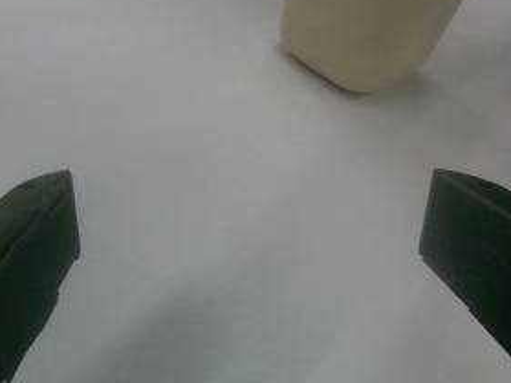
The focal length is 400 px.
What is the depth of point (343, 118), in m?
0.23
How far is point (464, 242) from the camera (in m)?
0.08
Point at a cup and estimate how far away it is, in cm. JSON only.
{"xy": [376, 11], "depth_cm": 19.9}
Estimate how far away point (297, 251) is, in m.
0.17
